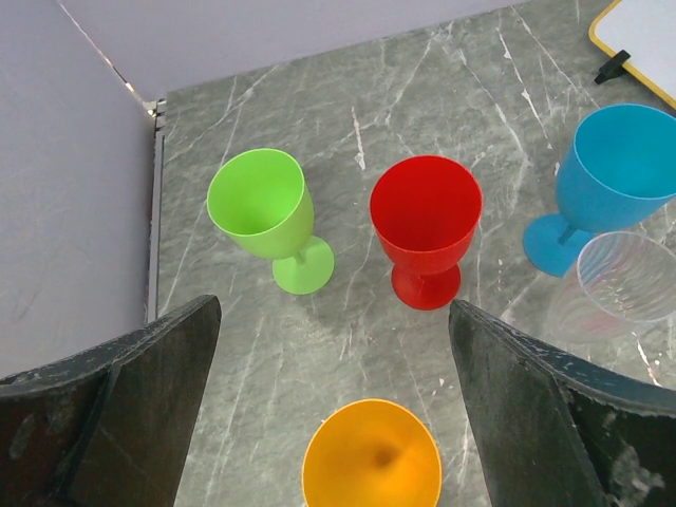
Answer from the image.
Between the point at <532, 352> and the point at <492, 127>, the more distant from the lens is the point at <492, 127>.
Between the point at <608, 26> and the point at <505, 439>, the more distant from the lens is the point at <608, 26>.
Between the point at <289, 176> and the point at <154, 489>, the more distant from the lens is the point at <289, 176>.
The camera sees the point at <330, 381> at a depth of 43.2 centimeters.
